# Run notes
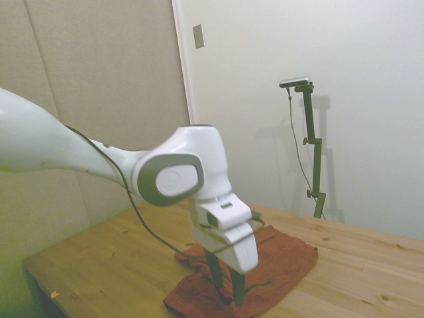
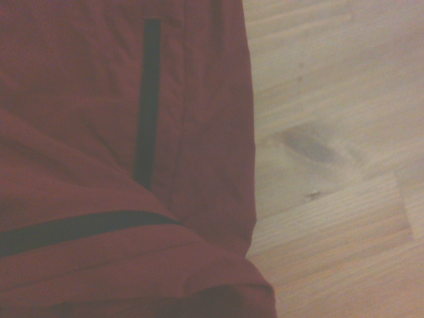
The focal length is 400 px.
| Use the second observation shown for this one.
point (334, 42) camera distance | 28 cm. |
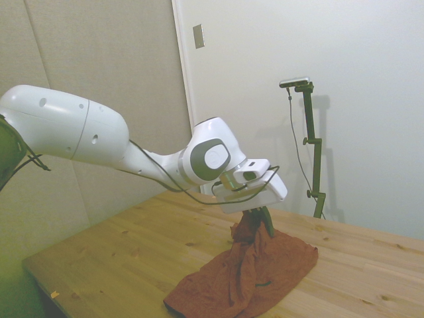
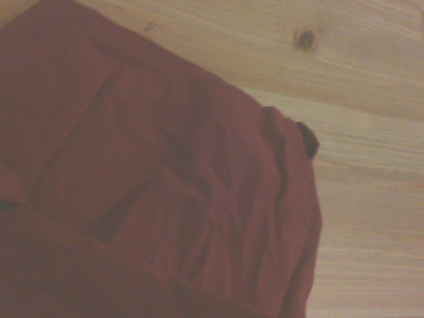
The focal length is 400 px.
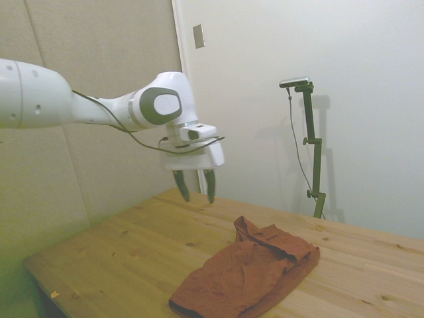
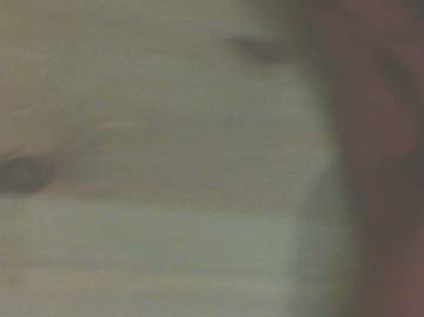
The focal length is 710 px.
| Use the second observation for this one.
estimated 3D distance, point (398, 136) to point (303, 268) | 11 cm. |
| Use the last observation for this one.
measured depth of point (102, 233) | 33 cm. |
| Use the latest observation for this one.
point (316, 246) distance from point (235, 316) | 5 cm. |
